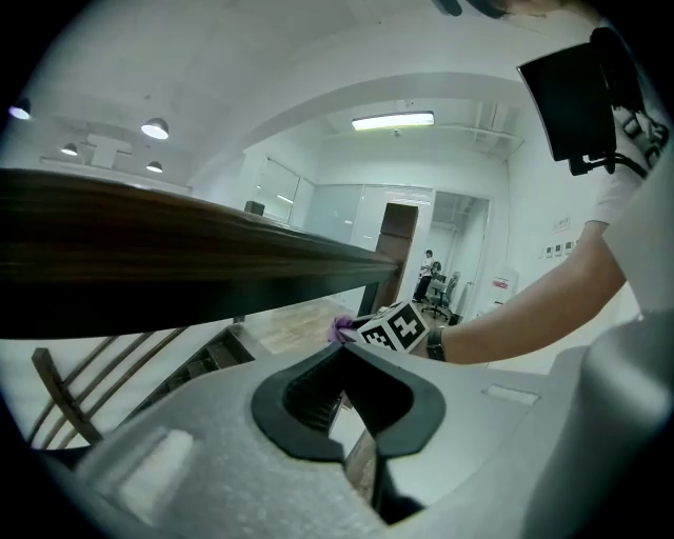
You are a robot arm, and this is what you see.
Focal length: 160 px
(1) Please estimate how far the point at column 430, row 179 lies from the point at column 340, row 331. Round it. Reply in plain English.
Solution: The direct distance between the point at column 430, row 179 and the point at column 340, row 331 works out to 2.7 m.
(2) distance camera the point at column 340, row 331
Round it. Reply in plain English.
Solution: The point at column 340, row 331 lies at roughly 0.4 m from the camera.
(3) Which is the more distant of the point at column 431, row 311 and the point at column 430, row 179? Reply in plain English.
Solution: Of the point at column 431, row 311 and the point at column 430, row 179, the more distant from the viewpoint is the point at column 431, row 311.
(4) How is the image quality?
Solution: The image is fairly bright but strongly distorted by a fisheye lens, with dark corners.
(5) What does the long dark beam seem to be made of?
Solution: It seems to be made of wood.
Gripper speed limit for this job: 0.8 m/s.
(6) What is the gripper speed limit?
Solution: 0.8 m/s
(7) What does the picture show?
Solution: A fisheye view past a gripper's black jaws shows a bright white room with a dark wooden beam, a person's arm beside a patterned marker cube, and people in the background.
